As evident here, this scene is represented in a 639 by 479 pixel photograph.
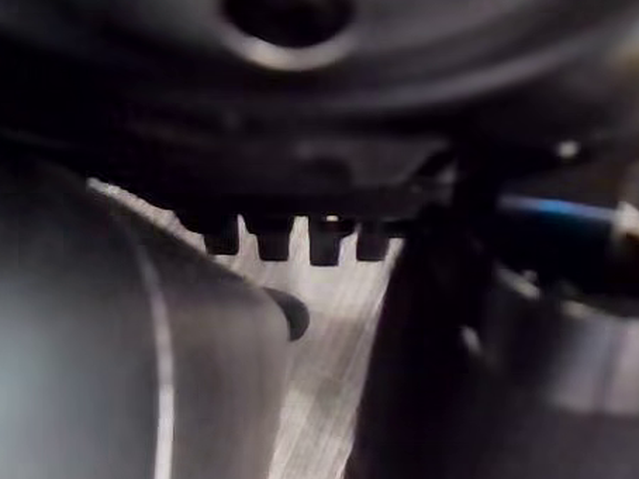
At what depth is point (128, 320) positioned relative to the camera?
0.237 ft

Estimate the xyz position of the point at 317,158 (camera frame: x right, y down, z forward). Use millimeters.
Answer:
(0, -10, 56)

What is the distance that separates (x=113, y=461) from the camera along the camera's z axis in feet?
0.208

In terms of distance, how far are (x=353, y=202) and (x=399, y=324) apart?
0.021 m

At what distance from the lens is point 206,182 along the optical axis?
0.204ft

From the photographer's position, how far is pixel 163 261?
0.283ft

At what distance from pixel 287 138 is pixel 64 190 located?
43mm

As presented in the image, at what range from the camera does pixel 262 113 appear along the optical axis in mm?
50

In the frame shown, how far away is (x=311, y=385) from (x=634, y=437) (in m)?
0.563

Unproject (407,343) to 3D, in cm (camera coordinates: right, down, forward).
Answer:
(1.3, 1.5, 6.1)

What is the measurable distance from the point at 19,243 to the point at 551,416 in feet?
0.240

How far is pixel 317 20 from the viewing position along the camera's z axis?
0.149 ft

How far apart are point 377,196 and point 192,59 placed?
0.032 m

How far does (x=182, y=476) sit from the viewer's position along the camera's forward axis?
7.6cm

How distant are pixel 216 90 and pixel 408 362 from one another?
4.4 cm

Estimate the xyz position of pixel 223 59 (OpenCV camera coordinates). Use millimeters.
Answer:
(-10, -19, 47)

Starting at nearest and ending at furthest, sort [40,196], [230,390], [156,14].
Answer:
[156,14] < [40,196] < [230,390]

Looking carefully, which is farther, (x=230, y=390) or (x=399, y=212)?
(x=230, y=390)

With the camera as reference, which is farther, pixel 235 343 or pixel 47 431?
pixel 235 343

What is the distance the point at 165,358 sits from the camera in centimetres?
7.7

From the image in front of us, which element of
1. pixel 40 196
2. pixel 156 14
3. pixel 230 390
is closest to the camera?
pixel 156 14

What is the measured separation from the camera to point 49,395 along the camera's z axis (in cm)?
5.8

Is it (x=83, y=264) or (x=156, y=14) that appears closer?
(x=156, y=14)
